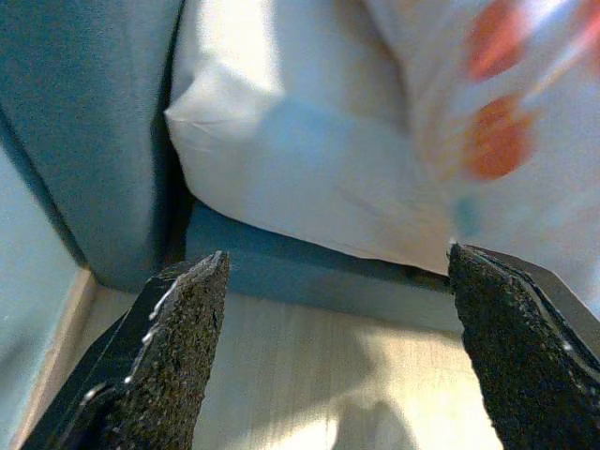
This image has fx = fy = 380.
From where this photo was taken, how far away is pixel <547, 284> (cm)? 7.5 centimetres
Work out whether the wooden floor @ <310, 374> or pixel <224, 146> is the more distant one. the wooden floor @ <310, 374>
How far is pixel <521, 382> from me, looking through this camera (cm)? 7.2 centimetres
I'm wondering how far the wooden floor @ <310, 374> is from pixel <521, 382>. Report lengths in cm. 52.8 centimetres
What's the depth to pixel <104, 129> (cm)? 24.8 centimetres
